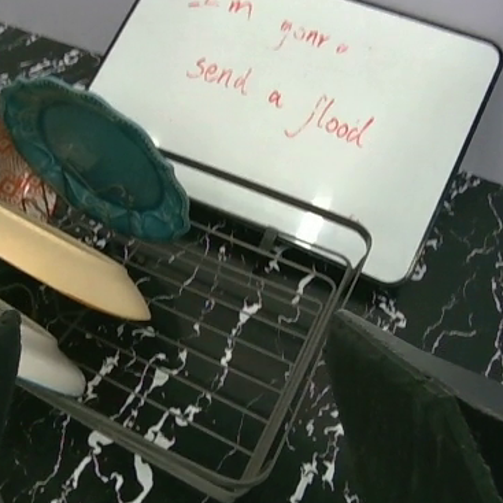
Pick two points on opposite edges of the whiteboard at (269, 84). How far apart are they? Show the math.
Physical span ≈ 41.3 cm
Edge pixels: (128, 18), (454, 171)
Span in pixels = √((454 − 128)² + (171 − 18)²) = 360 px
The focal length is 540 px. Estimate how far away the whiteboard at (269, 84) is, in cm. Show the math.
Depth = focal length × physical span / span in pixels = 540 × 41.3 / 360 = 62.0 cm
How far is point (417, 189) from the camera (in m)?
0.55
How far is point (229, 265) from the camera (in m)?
0.57
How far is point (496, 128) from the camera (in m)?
0.63
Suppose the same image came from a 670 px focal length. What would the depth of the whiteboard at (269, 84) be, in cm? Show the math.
Depth = focal length × physical span / span in pixels = 670 × 41.3 / 360 = 76.9 cm
